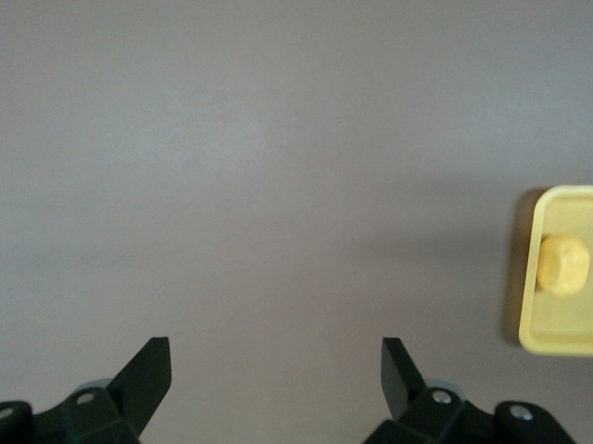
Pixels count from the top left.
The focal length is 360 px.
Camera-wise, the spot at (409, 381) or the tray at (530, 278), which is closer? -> The spot at (409, 381), it seems.
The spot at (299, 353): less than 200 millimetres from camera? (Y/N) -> N
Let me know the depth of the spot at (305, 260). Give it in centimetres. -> Its depth is about 58.9 centimetres.
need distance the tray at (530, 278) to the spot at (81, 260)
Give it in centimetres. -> That's roughly 74.1 centimetres.
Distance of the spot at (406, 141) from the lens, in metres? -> 0.543 metres from the camera.
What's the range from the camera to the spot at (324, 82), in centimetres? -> It's 54.0 centimetres away.
